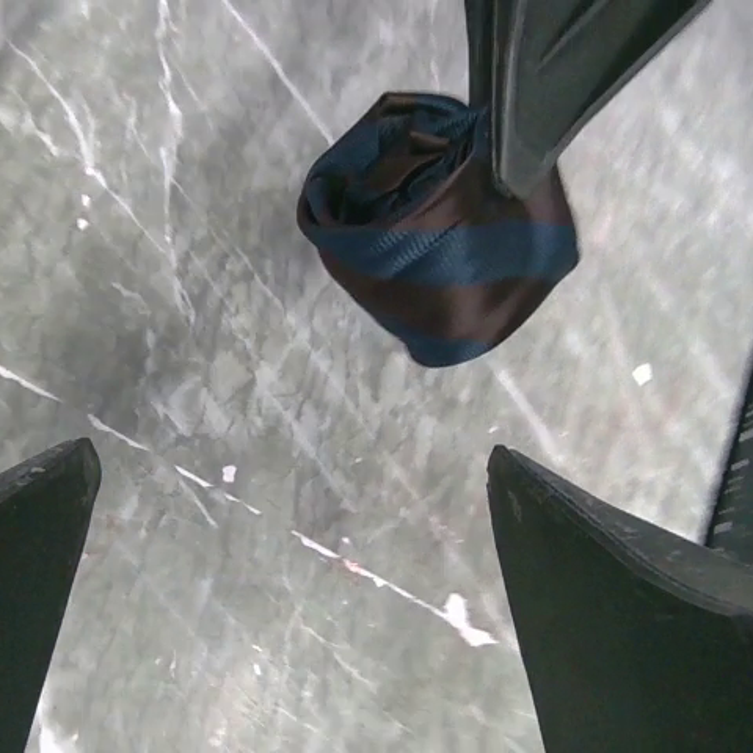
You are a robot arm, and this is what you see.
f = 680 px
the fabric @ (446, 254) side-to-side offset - 42 mm right
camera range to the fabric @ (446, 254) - 194 mm
